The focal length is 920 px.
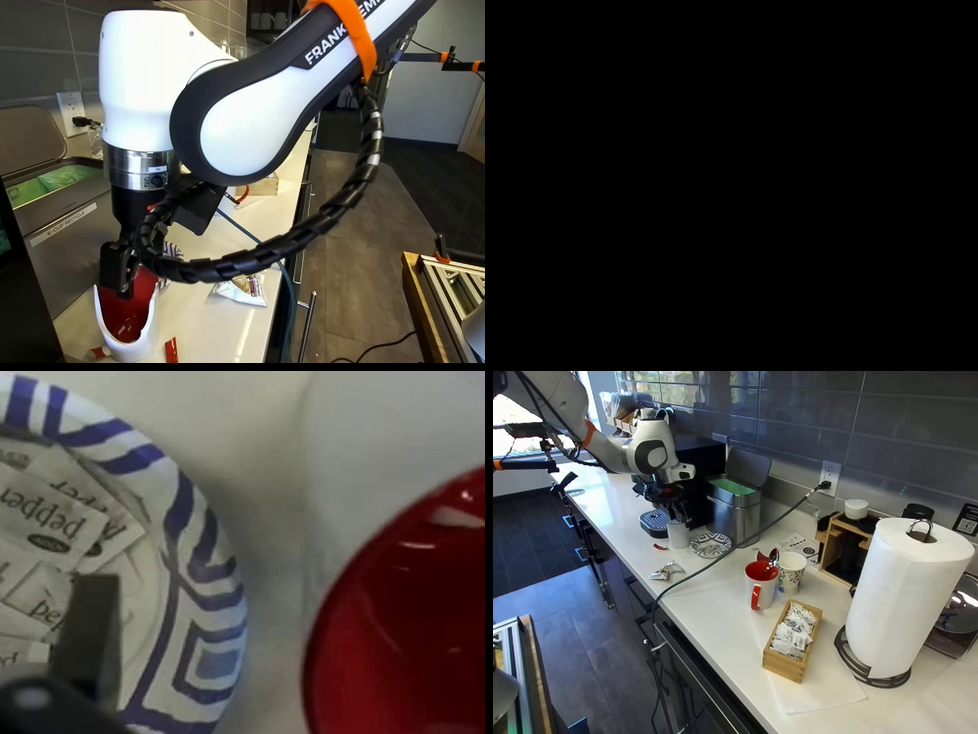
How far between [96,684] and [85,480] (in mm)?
138

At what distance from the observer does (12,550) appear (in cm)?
26.5

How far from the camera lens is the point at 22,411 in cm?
21.3

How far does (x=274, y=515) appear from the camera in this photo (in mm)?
271

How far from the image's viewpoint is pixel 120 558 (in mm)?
271

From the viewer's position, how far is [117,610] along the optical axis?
14.8 centimetres

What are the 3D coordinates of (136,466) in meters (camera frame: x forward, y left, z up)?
(0.221, 0.026, 0.021)

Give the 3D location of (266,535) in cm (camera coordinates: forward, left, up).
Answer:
(27.4, -0.7, 0.5)

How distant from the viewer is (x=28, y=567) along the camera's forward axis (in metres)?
0.27

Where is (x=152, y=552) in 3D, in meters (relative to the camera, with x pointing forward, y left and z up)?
(0.270, 0.027, 0.000)

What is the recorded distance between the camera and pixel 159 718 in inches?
10.68

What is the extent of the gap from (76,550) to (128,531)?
0.054 ft

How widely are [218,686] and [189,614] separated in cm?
2.2

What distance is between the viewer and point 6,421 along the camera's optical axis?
0.21m

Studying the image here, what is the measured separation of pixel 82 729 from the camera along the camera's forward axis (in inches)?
4.27
